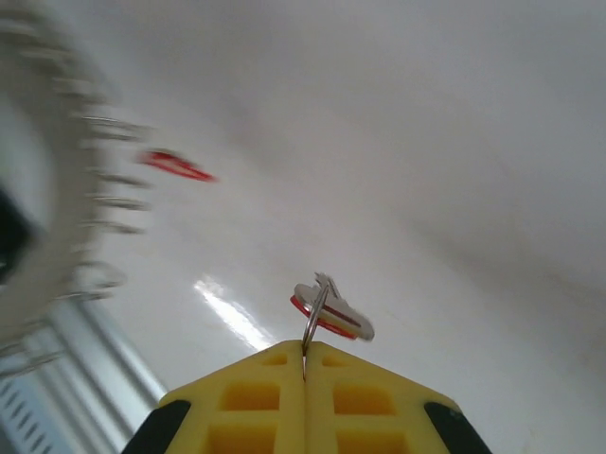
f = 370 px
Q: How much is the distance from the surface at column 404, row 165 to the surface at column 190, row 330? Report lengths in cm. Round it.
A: 18 cm
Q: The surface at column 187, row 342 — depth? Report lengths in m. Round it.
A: 0.26 m
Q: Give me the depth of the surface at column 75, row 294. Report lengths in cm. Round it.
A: 30 cm
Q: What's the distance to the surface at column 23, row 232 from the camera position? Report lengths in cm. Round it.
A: 33 cm
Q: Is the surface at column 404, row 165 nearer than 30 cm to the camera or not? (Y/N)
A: Y
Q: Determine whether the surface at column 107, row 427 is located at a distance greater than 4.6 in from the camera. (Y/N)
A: Y
